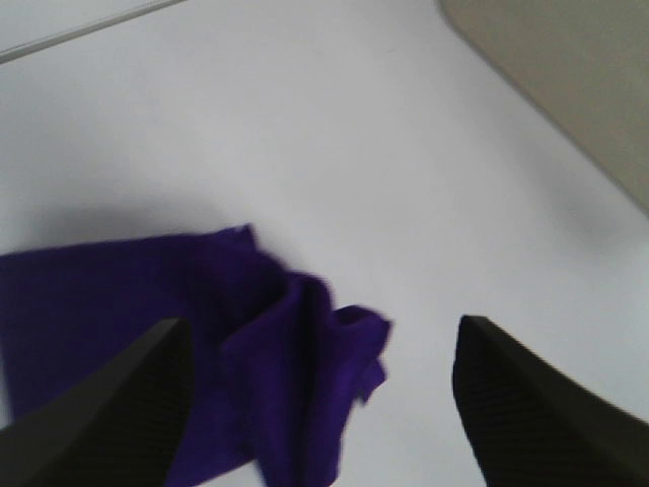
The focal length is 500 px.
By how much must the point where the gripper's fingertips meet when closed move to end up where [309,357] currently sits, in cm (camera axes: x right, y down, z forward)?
(-0.7, 4.5, 16.0)

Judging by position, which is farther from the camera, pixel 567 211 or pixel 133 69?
pixel 567 211

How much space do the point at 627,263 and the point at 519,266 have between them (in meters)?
0.124

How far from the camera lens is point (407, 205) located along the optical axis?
0.343 meters

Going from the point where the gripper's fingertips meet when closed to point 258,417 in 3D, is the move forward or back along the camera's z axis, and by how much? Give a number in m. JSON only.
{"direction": "forward", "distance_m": 0.143}

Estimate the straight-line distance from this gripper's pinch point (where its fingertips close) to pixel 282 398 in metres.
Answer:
0.165

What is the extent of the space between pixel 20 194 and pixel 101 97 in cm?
6.7

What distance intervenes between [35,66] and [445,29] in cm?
29.7

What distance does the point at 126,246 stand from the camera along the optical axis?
0.845 feet

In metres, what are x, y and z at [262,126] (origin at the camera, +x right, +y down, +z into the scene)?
(-0.038, -0.059, 0.311)

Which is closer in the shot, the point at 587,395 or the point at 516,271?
the point at 587,395

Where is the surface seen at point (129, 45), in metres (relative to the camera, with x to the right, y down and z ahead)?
(-0.110, -0.100, 0.288)

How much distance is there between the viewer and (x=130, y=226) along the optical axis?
0.262 metres

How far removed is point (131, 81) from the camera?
28.3 cm

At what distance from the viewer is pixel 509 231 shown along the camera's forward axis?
14.87 inches

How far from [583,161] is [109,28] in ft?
1.259

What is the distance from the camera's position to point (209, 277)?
26.9 centimetres

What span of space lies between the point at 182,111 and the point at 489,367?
0.791 ft

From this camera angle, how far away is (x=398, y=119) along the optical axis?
359 millimetres

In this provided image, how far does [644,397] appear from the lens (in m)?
0.396

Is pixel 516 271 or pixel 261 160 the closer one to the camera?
pixel 261 160

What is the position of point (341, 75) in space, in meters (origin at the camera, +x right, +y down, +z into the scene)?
(0.013, -0.101, 0.348)

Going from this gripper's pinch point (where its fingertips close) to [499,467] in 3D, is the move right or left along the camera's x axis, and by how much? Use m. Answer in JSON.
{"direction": "right", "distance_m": 0.034}

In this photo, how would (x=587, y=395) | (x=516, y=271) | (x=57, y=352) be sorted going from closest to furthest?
1. (x=587, y=395)
2. (x=57, y=352)
3. (x=516, y=271)

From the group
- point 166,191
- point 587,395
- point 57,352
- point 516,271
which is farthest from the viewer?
point 516,271

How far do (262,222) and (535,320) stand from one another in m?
0.216

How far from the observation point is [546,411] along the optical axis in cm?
7.9
